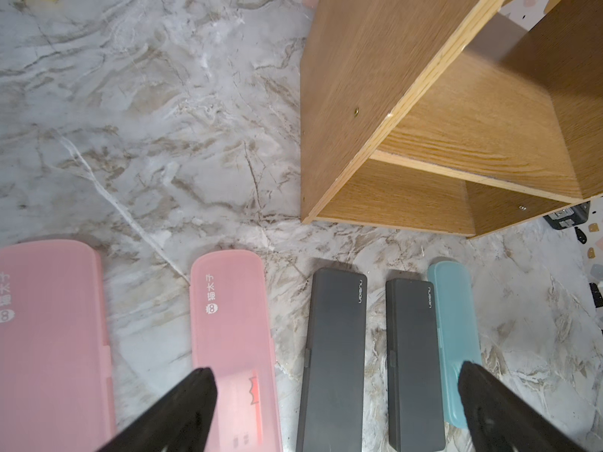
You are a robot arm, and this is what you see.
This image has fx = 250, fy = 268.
Along the approach direction, how far must the gripper still advance to reach the black case seen at (332, 382)? No need to be exact.
=> ~5 inches
left shift needed to align gripper with the pink case seen at (232, 344)? True or false?
=> true
For pointing straight at the black case seen at (332, 382), is the needed shift up or down in the camera frame?
=> down
